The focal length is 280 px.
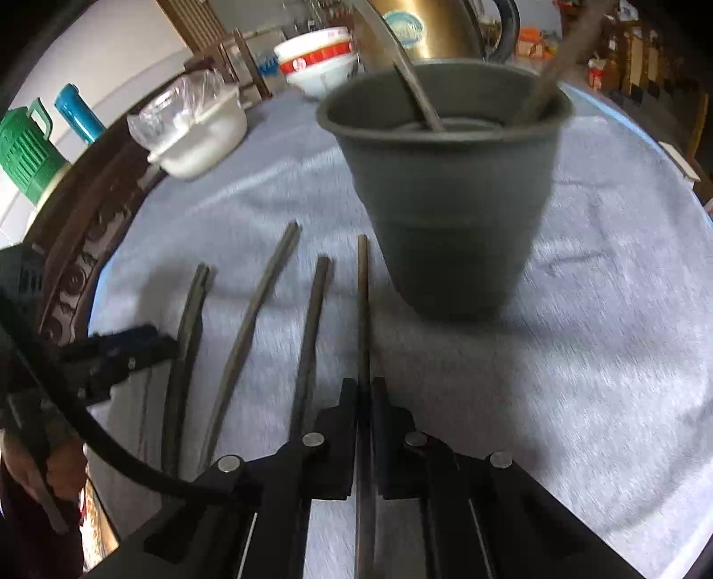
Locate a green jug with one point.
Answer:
(26, 147)

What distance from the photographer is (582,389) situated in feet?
0.306

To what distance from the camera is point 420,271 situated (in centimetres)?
9.8

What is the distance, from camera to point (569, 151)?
0.503 feet

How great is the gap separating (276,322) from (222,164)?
30.9cm

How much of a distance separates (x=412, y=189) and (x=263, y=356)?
0.127 metres

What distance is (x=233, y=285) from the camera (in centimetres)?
18.7

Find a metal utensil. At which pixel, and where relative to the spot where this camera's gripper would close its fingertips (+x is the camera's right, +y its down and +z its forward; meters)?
(414, 89), offset (0.019, -0.123, -0.051)

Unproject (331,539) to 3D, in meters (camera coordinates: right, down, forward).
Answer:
(-0.014, 0.109, 0.099)

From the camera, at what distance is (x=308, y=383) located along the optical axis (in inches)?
5.42

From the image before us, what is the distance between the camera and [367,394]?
123mm

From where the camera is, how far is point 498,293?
0.350 feet

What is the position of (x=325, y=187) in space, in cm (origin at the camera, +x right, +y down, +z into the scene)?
(-2.8, -10.2, 20.3)

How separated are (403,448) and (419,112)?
125 millimetres

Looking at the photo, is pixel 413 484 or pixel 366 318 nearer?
pixel 413 484

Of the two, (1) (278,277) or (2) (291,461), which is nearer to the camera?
(2) (291,461)

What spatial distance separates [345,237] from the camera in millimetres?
172

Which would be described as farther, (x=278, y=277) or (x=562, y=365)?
(x=278, y=277)

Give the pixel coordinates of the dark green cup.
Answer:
[450, 187]

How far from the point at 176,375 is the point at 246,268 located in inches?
3.87
